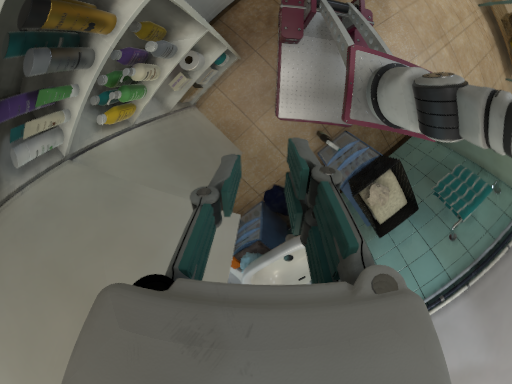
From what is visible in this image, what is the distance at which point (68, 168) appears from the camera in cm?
34.9

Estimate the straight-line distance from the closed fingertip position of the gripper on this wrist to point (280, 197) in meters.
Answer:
1.466

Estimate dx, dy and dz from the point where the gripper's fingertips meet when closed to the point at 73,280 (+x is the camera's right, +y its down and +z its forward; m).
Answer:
(-0.251, 0.128, 0.044)

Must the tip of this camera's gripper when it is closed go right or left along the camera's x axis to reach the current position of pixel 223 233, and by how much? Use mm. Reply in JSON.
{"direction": "left", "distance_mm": 64}

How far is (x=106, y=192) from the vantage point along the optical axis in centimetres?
34.0

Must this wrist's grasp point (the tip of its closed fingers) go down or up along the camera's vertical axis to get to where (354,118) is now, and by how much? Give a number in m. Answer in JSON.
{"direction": "up", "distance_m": 0.177}

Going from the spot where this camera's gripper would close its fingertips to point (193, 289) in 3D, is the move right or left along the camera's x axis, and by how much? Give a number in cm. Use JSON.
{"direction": "left", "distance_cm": 2.0}

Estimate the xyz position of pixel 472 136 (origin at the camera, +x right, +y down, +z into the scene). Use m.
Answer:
(0.317, -0.081, 0.164)

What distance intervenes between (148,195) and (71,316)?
0.283m

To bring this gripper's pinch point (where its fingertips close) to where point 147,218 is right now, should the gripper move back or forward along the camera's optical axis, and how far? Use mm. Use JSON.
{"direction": "forward", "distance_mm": 197}

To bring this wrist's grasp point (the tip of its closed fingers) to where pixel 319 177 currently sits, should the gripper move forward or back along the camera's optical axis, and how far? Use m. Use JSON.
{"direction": "back", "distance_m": 0.045}

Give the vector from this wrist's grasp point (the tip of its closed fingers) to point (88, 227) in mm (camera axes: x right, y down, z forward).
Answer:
(-288, 69, 125)

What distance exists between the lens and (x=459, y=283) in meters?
0.476

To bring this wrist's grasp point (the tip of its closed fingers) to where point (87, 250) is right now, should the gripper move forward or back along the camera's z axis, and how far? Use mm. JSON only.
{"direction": "forward", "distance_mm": 92}

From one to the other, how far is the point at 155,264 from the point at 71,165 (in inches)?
15.17

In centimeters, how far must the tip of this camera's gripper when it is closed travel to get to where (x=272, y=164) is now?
151.1

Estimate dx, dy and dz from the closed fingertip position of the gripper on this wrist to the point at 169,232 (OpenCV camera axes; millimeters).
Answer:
(-153, 78, 188)

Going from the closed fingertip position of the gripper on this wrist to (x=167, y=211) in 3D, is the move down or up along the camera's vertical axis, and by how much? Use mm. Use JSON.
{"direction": "down", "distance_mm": 46}

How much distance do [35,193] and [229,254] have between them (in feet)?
1.453

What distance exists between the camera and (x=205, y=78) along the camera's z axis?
3.618ft
